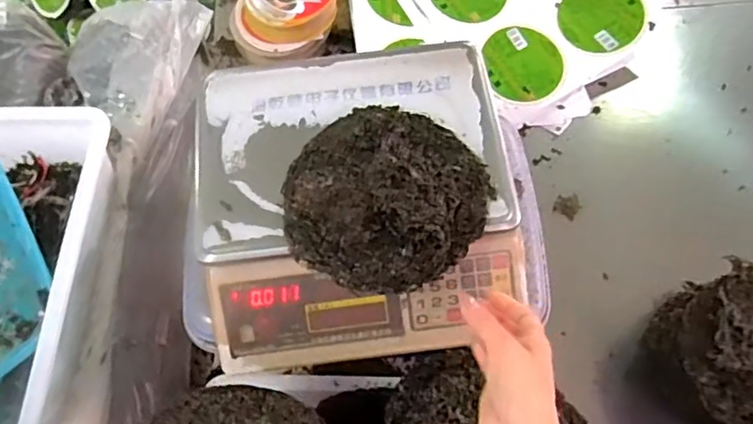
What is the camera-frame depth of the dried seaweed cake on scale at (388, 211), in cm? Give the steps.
Edges: (281, 194), (496, 194)
Actual span parallel to the image plane ~ 20.8 cm
Span in pixels = 496 - 281 = 215 px
Focal length ~ 600 px
Distance from the camera = focal length * actual span / span in pixels = 600 * 20.8 / 215 = 58.0 cm
